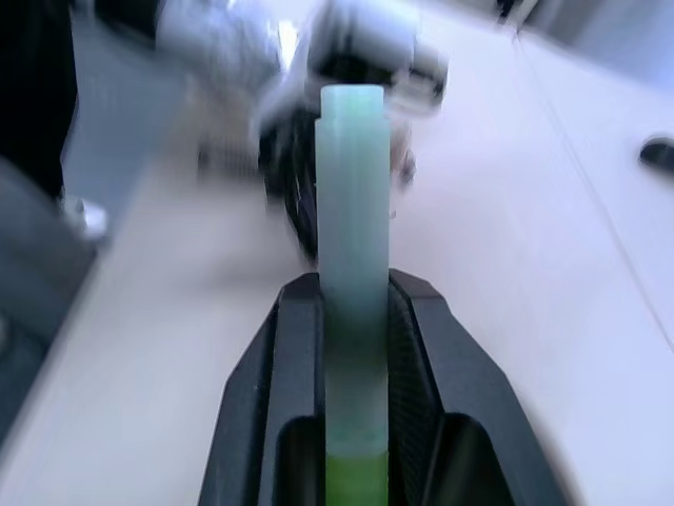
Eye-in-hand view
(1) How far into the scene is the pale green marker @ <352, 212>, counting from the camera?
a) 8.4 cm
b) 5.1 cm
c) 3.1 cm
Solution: a
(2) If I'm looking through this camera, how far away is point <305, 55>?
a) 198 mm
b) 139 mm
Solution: a
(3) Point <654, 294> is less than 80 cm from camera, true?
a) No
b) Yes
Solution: b
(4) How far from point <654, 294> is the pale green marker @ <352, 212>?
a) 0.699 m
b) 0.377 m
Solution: b
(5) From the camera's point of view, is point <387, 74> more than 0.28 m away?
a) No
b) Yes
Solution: a
